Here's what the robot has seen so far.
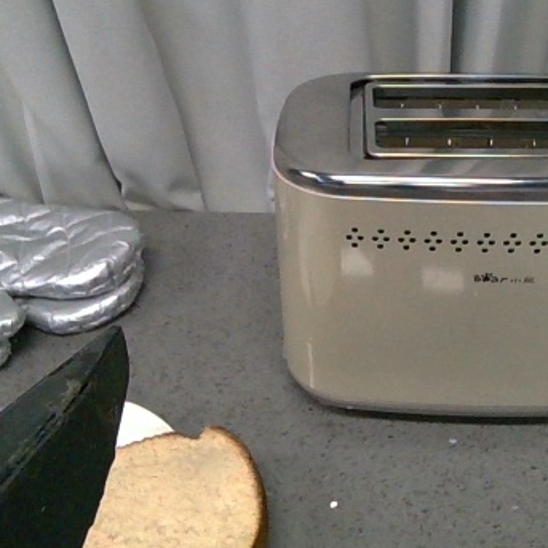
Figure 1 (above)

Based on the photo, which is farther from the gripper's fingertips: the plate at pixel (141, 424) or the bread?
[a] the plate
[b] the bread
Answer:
[a] the plate
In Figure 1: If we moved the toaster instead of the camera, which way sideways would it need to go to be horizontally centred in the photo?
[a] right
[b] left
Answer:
[b] left
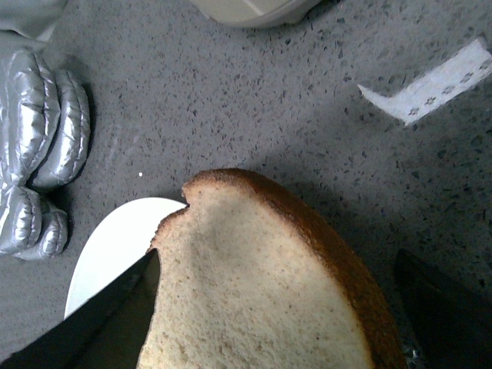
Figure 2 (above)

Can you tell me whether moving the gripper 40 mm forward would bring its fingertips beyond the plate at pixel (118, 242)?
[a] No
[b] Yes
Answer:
[a] No
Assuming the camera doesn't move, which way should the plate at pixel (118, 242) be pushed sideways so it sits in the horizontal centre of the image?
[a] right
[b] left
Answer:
[a] right
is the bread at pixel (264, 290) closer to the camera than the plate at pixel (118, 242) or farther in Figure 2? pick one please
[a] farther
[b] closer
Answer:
[b] closer
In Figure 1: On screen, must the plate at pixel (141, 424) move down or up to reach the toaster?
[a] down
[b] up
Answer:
[b] up
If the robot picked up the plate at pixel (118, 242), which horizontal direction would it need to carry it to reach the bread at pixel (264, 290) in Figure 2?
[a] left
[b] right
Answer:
[b] right
